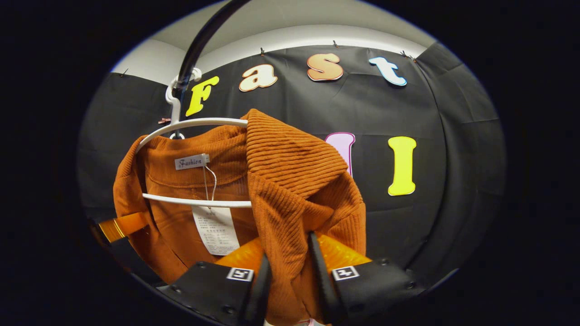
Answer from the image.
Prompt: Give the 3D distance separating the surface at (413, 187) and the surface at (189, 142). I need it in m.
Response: Roughly 0.733 meters

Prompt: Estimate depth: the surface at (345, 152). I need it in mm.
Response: Roughly 535 millimeters

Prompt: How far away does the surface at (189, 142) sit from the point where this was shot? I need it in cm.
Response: Roughly 14.0 centimeters

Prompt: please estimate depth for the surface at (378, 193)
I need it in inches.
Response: Roughly 19.2 inches

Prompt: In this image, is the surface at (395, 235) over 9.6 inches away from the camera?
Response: Yes

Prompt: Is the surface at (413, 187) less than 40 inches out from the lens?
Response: Yes

